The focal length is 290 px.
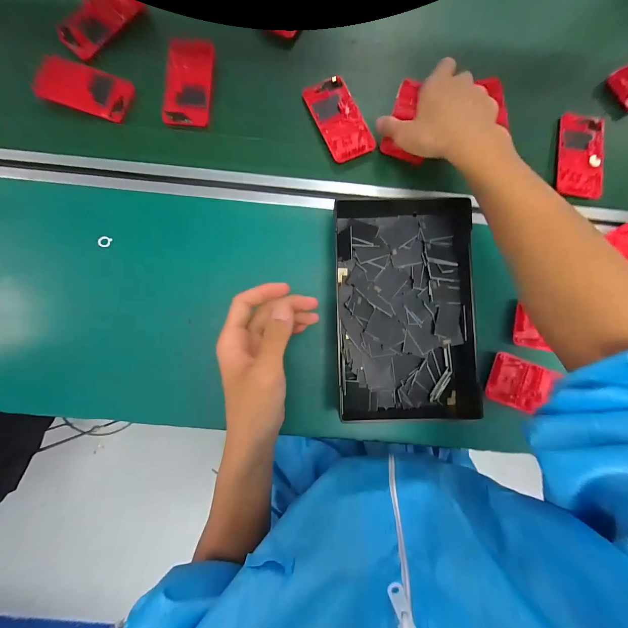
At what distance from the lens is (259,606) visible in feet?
0.721

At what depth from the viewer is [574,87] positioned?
419mm

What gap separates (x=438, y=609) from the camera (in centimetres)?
18.4

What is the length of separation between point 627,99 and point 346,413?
59.2 cm

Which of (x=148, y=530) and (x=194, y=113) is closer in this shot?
(x=194, y=113)

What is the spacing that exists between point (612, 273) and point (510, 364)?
6.77 inches

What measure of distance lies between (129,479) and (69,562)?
0.320 m

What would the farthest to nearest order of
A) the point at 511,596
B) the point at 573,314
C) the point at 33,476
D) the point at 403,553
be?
the point at 33,476 → the point at 573,314 → the point at 403,553 → the point at 511,596

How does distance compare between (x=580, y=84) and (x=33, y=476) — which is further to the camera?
(x=33, y=476)

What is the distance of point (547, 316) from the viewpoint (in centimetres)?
27.0

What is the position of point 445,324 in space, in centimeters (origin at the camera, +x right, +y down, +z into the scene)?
(16.0, 1.3, 35.1)

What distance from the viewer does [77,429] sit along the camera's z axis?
1091mm

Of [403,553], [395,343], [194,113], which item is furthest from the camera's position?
[194,113]

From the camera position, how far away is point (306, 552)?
249 mm

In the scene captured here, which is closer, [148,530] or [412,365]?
[412,365]

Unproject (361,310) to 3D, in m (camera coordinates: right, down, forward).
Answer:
(0.056, -0.004, 0.342)

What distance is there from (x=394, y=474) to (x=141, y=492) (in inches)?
63.28

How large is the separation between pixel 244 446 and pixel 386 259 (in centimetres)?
26.2

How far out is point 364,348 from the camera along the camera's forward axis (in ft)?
1.100

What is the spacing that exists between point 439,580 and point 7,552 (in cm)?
155.8

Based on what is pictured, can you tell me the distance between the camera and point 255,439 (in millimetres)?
245

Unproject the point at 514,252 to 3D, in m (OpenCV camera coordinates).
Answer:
(0.199, -0.061, 0.285)

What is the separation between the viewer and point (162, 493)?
1.480 m
